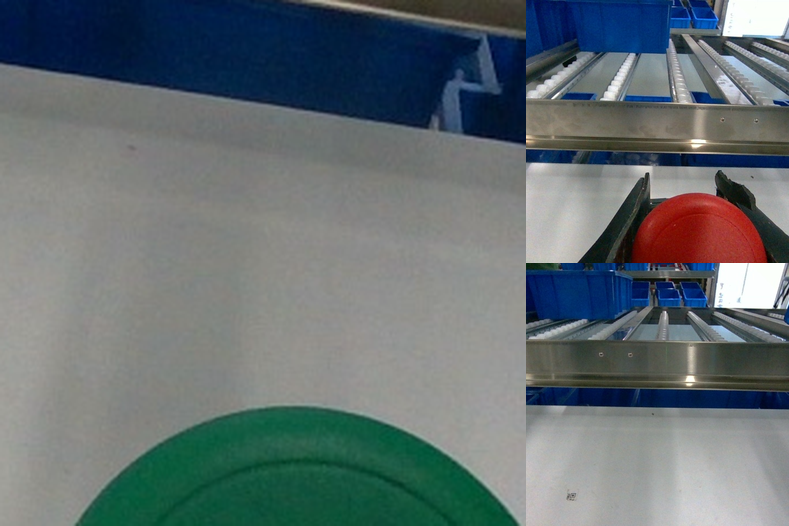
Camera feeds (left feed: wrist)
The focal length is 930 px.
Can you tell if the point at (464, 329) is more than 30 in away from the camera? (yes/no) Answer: no
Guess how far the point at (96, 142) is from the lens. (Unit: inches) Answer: 16.1 in.
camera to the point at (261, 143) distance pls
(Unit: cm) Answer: Its depth is about 42.4 cm.
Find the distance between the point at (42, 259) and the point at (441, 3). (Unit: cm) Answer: Around 18.0 cm, point to point.
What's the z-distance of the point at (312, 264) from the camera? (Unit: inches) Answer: 14.9 in or so.
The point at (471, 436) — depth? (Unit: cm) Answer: About 33.3 cm.
